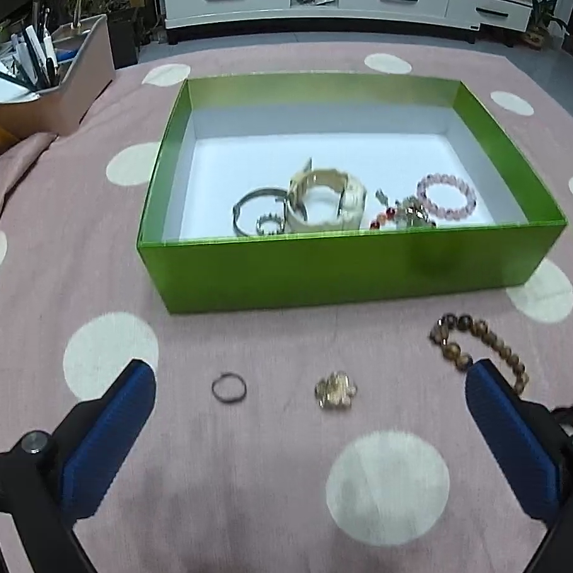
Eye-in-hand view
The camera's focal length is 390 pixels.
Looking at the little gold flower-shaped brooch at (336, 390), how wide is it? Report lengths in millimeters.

25 millimeters

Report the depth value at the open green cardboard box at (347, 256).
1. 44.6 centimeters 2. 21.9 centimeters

2

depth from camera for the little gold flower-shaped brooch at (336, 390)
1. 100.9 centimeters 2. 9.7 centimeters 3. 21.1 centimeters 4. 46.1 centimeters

3

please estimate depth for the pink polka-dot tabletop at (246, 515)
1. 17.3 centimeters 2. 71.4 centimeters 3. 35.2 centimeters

1

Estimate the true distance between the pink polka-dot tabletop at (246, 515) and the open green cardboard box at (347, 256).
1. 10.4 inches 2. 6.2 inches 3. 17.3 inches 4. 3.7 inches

2

